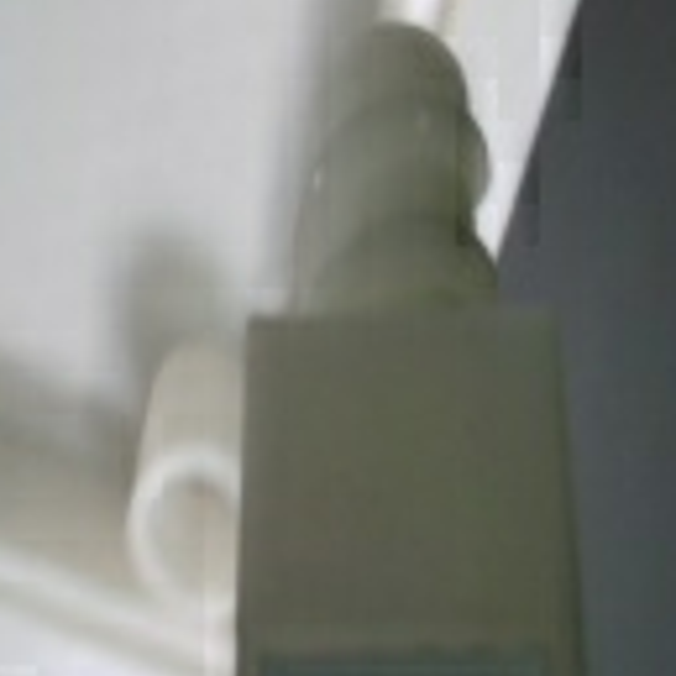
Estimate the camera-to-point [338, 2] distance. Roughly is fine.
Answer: 18 centimeters
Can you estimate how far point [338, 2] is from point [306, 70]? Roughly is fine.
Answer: 1 centimeter
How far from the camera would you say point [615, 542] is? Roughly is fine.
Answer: 24 centimeters
